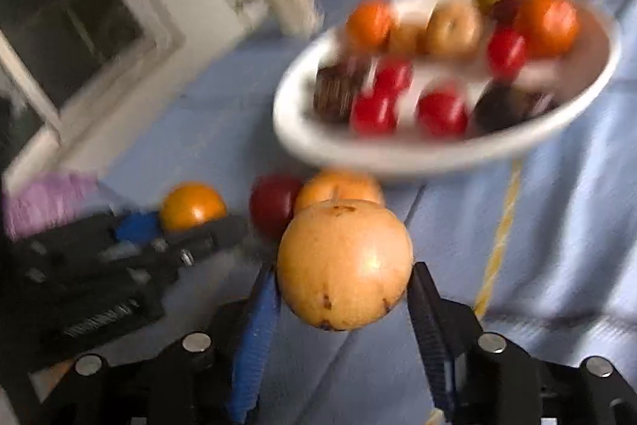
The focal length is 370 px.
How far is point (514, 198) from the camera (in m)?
0.171
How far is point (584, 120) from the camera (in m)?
0.181
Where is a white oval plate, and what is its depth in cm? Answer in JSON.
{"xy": [577, 76], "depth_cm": 19.0}
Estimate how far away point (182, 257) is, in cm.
15.0
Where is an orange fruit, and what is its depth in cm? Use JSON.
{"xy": [192, 204], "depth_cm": 17.3}
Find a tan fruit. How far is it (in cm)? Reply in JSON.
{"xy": [346, 258], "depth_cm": 10.1}
